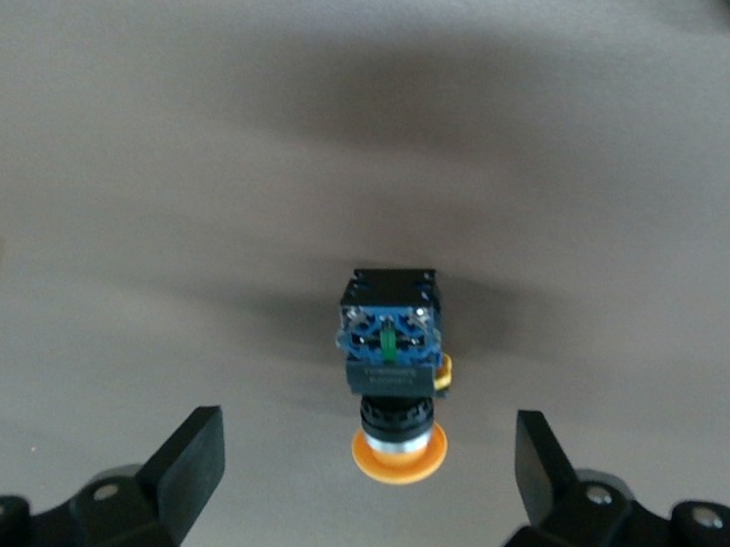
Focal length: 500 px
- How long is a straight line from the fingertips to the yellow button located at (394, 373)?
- ~0.8 inches
